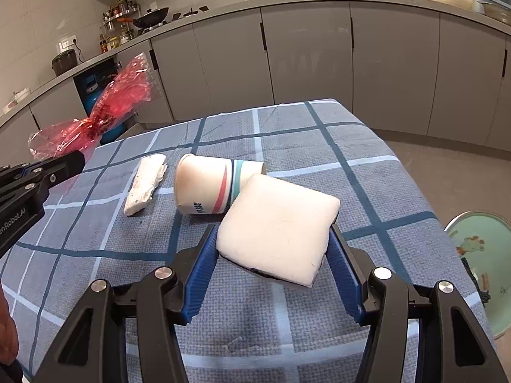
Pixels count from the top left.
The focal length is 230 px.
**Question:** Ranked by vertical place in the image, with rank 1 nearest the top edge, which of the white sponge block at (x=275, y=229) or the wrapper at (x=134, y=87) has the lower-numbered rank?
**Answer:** the wrapper

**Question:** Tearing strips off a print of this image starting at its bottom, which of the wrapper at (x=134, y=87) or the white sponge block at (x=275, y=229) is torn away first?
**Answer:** the white sponge block

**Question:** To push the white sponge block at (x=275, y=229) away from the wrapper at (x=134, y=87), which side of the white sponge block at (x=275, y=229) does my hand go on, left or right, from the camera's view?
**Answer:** left

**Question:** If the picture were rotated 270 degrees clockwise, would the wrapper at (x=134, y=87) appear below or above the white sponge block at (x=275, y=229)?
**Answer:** below

